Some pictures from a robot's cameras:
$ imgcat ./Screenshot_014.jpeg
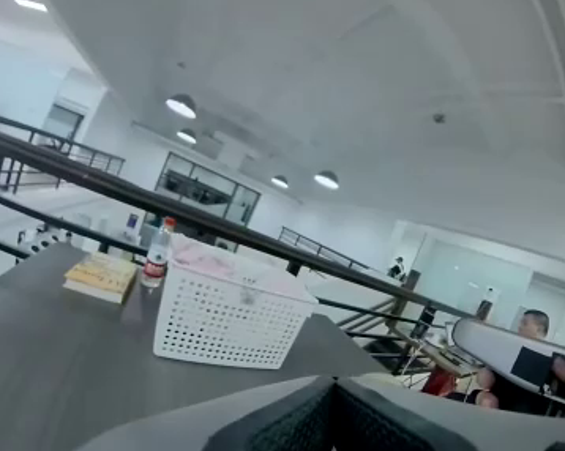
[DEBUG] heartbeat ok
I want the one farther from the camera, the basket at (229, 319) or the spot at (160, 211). The spot at (160, 211)
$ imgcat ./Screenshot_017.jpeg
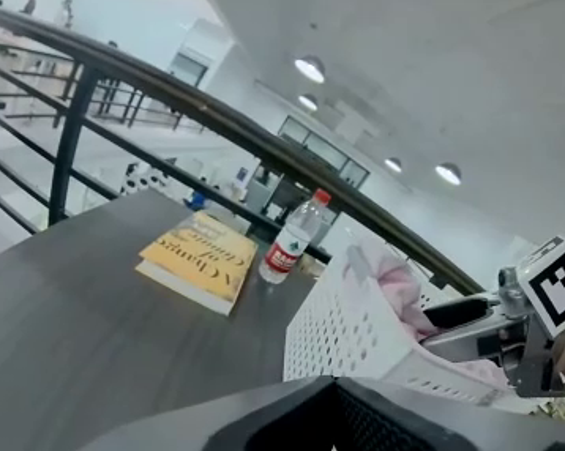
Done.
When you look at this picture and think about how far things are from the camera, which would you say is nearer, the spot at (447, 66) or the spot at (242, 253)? The spot at (242, 253)
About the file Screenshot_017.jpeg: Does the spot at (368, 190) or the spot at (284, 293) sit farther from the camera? The spot at (368, 190)
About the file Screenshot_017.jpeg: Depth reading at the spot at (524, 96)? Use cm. Approx. 205 cm
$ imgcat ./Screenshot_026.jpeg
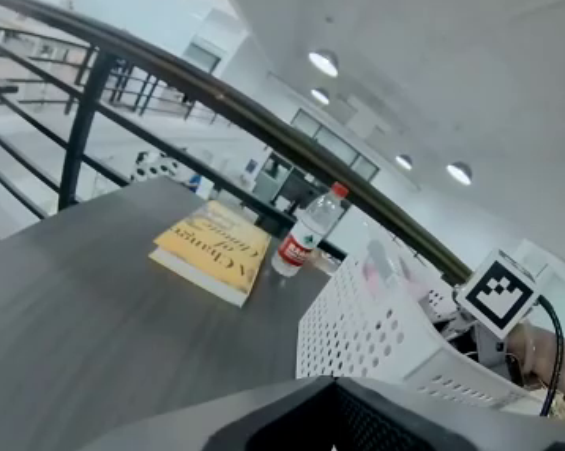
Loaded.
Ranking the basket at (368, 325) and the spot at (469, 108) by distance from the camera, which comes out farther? The spot at (469, 108)
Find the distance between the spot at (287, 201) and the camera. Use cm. Approx. 761 cm
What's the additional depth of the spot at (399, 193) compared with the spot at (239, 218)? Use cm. Approx. 565 cm
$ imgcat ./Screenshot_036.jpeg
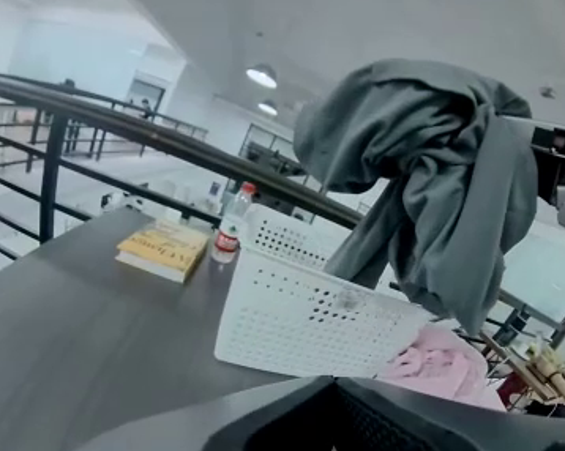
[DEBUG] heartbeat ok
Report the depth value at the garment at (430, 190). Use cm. Approx. 18 cm
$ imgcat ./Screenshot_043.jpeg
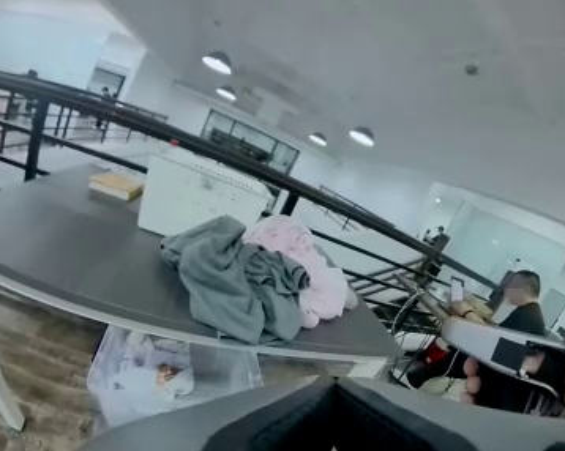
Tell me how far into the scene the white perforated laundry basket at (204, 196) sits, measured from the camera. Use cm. Approx. 66 cm
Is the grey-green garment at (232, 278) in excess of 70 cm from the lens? Nope
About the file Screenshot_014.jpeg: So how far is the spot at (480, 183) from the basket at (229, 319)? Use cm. Approx. 447 cm
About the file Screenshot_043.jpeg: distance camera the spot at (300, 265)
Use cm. Approx. 51 cm
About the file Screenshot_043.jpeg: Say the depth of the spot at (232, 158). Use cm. Approx. 119 cm
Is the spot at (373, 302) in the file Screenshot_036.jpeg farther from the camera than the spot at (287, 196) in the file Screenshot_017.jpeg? Nope
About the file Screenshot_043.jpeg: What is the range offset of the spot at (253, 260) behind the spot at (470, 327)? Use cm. Approx. 41 cm
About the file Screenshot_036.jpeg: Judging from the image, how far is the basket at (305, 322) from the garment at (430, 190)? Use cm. Approx. 25 cm
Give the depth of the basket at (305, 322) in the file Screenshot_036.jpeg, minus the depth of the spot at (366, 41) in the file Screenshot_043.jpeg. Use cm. -290 cm
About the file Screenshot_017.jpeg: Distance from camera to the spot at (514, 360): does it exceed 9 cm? Yep
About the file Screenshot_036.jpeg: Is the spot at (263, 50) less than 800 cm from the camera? Yep
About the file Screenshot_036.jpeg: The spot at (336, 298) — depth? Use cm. Approx. 32 cm
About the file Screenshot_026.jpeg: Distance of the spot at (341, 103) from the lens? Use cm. Approx. 569 cm
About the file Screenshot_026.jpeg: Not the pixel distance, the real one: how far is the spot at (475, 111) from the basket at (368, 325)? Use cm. Approx. 471 cm
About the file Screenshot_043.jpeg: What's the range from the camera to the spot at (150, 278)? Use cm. Approx. 48 cm
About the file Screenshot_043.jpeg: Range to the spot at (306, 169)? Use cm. Approx. 725 cm
